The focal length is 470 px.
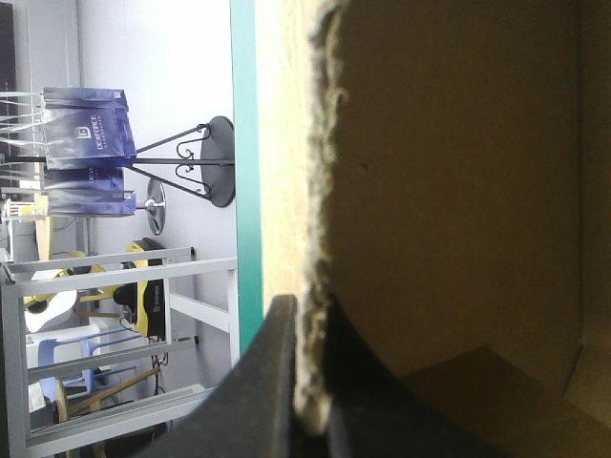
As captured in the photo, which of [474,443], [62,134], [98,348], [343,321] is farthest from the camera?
[98,348]

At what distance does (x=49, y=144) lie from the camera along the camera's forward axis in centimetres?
216.2

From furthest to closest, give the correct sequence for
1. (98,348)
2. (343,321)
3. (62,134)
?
(98,348) > (62,134) > (343,321)

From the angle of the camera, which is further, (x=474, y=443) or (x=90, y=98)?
(x=90, y=98)

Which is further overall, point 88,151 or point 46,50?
point 46,50

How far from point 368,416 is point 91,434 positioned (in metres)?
2.531

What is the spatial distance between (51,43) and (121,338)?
8.321 ft

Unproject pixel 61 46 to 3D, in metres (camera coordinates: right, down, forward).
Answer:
(-2.053, -1.363, 4.070)

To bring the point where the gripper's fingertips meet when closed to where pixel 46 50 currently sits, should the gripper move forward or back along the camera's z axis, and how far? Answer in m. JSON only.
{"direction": "forward", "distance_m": 3.891}

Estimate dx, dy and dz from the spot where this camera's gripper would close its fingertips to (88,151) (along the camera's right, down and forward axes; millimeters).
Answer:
(-1005, -287, 2112)

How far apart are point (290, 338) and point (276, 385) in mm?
17

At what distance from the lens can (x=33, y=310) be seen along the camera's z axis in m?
3.647

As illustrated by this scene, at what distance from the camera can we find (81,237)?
4.384 meters

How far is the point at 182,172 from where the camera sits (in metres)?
3.016

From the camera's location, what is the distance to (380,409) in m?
0.069

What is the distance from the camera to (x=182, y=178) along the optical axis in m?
3.026

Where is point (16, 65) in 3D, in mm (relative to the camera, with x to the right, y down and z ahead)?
(-2325, -1145, 3885)

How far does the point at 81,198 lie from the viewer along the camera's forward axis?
7.449 feet

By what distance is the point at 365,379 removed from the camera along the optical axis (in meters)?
0.078

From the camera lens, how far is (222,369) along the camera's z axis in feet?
9.499

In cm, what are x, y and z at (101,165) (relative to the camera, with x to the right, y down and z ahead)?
(-96.1, -19.2, 227.6)

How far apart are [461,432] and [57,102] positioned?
96.12 inches

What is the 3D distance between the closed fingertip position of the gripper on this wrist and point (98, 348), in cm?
406.0

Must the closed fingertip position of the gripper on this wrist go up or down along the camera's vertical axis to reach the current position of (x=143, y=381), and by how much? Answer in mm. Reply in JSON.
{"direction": "down", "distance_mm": 1344}

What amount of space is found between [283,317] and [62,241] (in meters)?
4.685

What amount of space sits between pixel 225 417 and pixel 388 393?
25 mm
